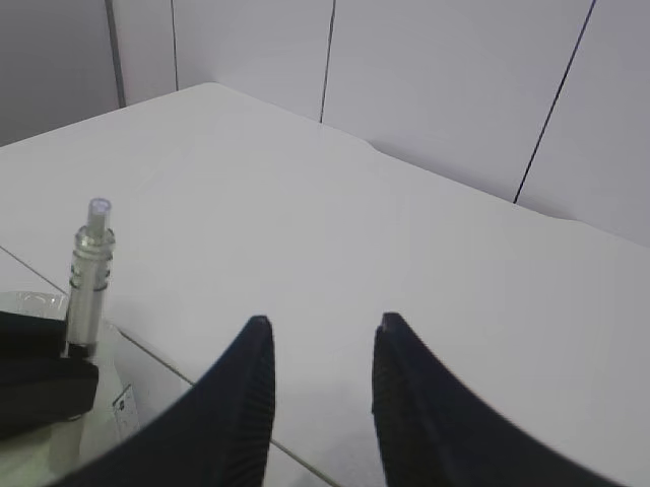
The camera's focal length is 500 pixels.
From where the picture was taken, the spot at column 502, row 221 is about 79.6 cm away.
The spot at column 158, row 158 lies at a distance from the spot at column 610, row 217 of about 72.9 cm.
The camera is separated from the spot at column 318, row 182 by 82.5 cm.
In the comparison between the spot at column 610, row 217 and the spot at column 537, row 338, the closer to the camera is the spot at column 537, row 338.
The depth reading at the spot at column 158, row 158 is 82.2 cm.
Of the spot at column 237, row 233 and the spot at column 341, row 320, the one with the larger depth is the spot at column 237, row 233.
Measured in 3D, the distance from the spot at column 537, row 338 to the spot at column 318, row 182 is 40.7 cm.
